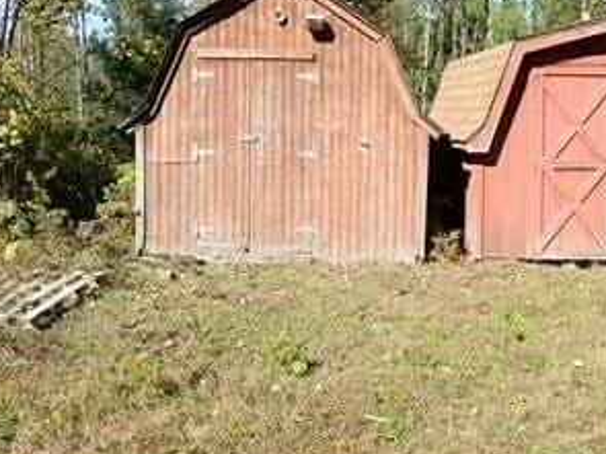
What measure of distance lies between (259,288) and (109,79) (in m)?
10.3

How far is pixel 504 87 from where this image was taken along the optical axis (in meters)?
9.71

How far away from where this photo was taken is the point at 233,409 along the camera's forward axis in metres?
5.46

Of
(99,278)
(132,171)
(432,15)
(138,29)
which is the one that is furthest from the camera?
(432,15)

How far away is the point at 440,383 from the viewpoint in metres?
5.89

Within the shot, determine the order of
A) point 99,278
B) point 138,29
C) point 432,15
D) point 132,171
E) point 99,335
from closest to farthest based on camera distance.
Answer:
point 99,335
point 99,278
point 132,171
point 138,29
point 432,15

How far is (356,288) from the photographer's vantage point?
8776 millimetres

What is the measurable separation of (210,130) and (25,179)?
13.1 ft

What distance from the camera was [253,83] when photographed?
10013mm

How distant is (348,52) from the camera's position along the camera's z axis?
391 inches

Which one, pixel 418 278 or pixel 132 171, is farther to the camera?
pixel 132 171

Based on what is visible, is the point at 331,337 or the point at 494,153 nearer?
the point at 331,337

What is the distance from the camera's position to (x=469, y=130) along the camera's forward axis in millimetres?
10219

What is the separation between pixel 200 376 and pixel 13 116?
6432mm

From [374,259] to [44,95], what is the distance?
727 centimetres

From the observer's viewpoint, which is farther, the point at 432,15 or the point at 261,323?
the point at 432,15

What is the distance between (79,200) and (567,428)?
10333 mm

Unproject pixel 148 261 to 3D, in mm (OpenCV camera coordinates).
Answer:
(-1699, 378, 9888)

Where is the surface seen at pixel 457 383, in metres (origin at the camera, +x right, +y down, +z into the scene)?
(1.04, 1.05, 5.89)

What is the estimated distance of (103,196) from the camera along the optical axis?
14208 millimetres

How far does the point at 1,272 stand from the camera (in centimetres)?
898

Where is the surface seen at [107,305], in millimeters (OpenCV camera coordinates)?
(-1722, 685, 7949)

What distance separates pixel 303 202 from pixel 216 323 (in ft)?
9.90
